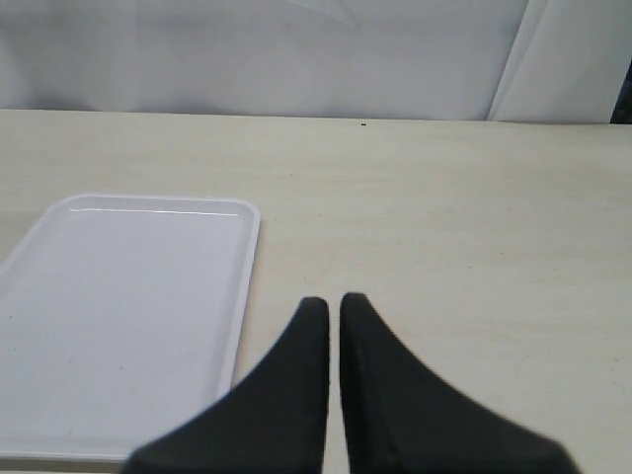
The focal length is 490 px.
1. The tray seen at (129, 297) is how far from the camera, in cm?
37.1 cm
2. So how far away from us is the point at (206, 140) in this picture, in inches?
23.6 in
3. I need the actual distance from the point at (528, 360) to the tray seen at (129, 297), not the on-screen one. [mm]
292 mm
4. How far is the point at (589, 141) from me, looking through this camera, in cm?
63.7 cm
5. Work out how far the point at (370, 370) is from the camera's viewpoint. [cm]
7.9 cm
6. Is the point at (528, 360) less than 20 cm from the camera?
no
